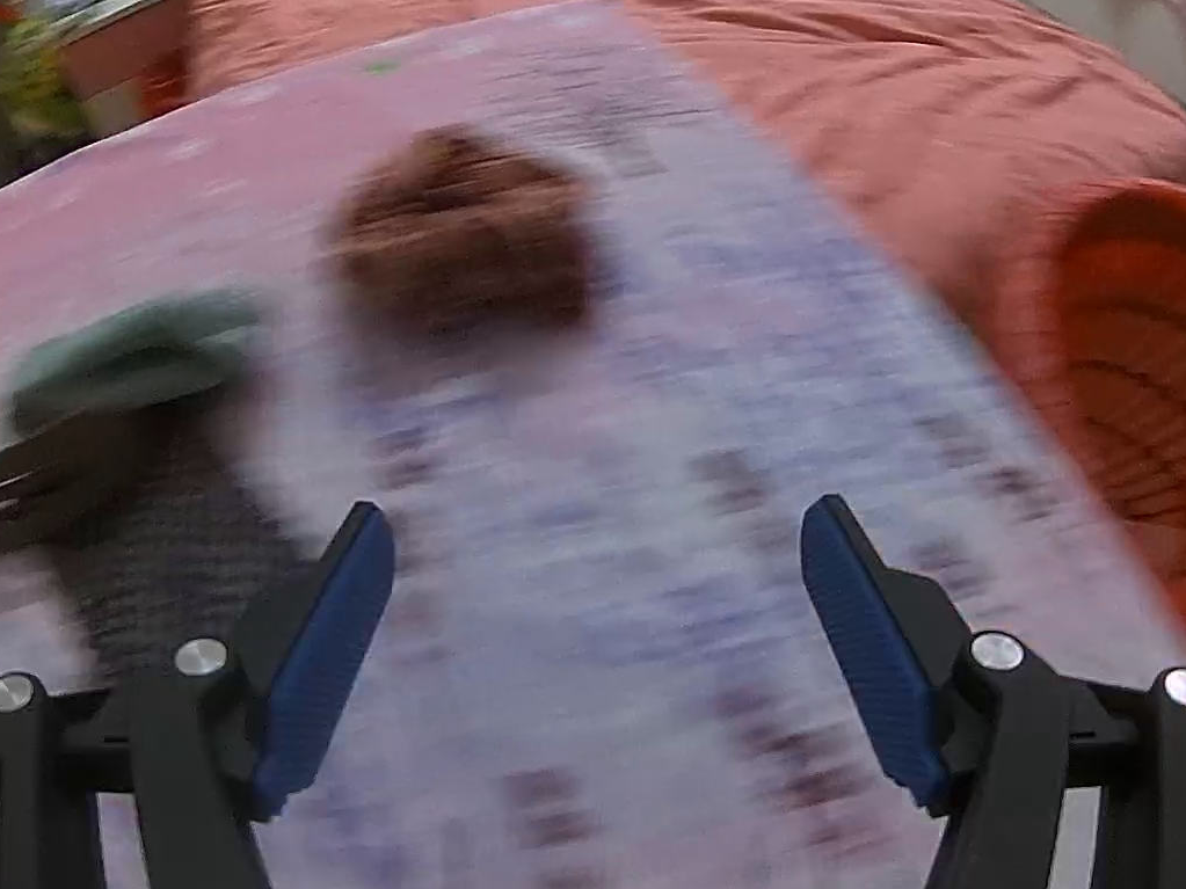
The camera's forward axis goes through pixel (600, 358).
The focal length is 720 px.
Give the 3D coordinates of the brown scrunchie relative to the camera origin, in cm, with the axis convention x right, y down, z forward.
-3.6, -2.7, 19.3
